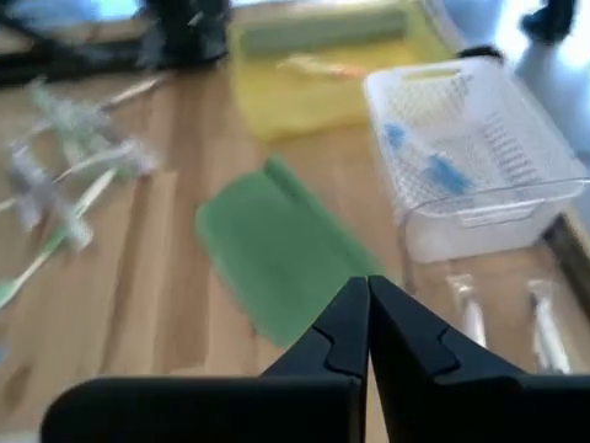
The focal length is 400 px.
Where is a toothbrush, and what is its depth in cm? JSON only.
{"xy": [3, 294], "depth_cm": 35.9}
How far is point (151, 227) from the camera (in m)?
0.406
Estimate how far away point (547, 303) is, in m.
0.333
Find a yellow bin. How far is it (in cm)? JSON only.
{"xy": [369, 37], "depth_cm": 58.0}
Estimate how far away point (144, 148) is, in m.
0.477
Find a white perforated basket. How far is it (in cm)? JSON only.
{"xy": [467, 112], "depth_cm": 45.3}
